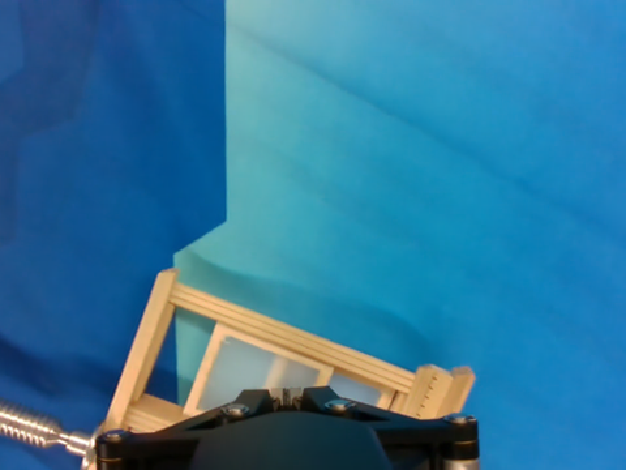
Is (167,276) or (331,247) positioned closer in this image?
(167,276)

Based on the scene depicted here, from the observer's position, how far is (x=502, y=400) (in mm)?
290

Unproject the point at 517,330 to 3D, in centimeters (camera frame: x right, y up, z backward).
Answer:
(9.7, -4.6, -28.5)

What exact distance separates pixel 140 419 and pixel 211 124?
13.5 centimetres

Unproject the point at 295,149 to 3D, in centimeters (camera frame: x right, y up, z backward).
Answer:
(-0.8, 3.9, -26.9)

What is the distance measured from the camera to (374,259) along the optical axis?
0.911 ft

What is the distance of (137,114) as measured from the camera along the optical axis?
263 millimetres

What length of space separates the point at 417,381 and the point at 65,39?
8.51 inches

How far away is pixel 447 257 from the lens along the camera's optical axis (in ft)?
0.913

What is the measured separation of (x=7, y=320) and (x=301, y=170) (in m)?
0.155

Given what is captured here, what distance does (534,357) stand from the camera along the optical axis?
0.287 m

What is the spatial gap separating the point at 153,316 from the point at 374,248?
0.105m

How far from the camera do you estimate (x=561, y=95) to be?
268 millimetres

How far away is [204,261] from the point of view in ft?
0.903

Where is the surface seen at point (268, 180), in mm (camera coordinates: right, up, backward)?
(-21, 25, -270)

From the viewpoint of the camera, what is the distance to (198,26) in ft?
0.848

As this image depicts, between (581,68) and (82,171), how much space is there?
0.227 m

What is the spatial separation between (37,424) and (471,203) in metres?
0.217

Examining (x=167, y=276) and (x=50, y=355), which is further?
(x=50, y=355)

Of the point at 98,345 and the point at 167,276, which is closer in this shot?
the point at 167,276

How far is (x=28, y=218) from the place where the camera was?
267mm
